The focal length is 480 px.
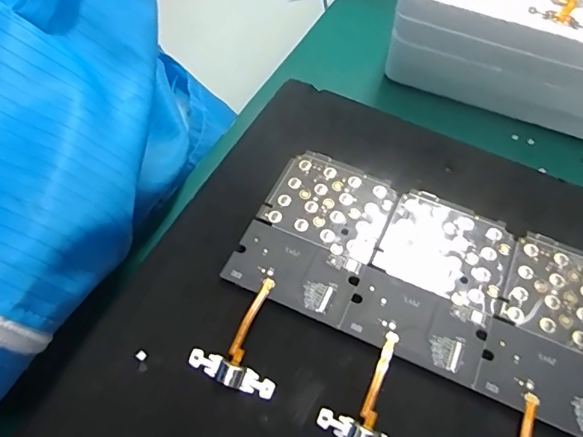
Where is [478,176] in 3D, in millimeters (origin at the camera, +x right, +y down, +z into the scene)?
(96, -21, 245)

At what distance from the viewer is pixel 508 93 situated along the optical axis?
0.283 m

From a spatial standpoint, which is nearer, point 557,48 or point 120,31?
point 120,31

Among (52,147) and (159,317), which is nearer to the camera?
(52,147)

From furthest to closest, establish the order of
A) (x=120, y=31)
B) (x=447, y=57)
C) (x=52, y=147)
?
1. (x=447, y=57)
2. (x=120, y=31)
3. (x=52, y=147)

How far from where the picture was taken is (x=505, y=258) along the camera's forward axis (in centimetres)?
21.1

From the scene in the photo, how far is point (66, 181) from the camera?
175 mm

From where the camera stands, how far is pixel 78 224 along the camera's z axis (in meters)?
0.173

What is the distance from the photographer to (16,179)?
0.172m

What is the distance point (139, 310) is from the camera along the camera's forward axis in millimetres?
205

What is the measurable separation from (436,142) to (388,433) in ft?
0.489

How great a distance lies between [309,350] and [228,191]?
0.087 m

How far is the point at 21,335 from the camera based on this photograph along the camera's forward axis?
0.160 meters

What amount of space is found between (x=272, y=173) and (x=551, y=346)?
14.5 cm

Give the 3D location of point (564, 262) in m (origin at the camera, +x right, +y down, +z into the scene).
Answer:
(0.120, 0.019, 0.210)

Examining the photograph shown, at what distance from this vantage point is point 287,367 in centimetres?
19.3

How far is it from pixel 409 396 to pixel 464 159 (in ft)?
0.419

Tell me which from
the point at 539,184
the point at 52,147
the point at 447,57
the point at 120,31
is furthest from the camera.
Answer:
the point at 447,57

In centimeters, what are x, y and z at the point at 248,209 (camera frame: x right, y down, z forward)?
(-2.0, -0.4, 23.0)

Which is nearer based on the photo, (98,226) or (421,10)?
(98,226)

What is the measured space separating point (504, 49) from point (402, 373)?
18.3cm

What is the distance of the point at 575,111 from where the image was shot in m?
0.272

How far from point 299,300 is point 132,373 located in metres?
0.073
